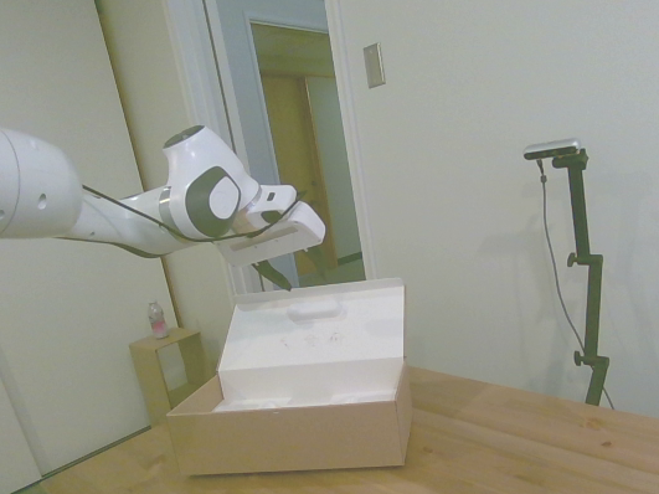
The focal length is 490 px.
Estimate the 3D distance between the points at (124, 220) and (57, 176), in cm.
21.1
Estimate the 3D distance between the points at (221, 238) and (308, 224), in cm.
16.8
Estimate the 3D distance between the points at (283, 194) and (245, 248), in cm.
13.7
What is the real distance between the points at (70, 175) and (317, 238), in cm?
38.6
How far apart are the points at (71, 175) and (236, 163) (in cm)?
27.3
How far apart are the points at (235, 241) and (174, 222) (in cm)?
18.2
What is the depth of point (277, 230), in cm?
83.1
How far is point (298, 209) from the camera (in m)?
0.805
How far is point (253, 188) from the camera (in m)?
0.782
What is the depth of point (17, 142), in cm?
46.6
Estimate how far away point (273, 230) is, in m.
0.832
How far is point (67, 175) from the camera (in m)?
0.501
